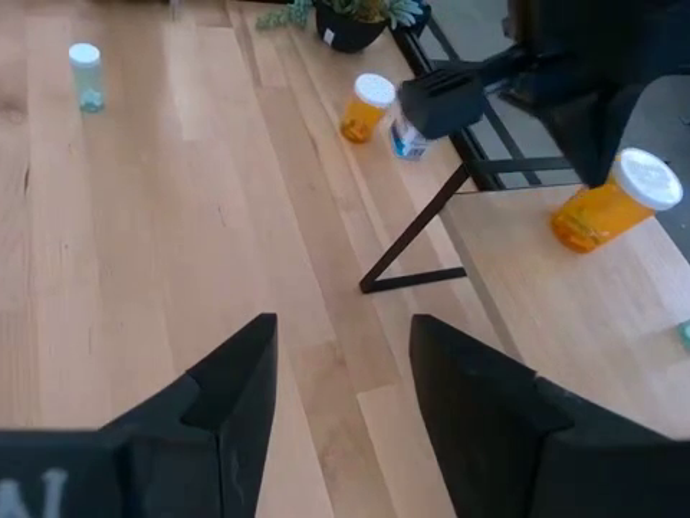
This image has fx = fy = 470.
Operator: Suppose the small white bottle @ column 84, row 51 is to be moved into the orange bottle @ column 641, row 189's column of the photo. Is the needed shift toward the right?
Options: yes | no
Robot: yes
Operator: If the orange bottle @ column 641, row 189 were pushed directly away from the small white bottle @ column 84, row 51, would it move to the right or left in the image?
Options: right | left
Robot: right
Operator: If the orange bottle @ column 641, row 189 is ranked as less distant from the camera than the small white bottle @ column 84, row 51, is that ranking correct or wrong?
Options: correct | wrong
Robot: correct
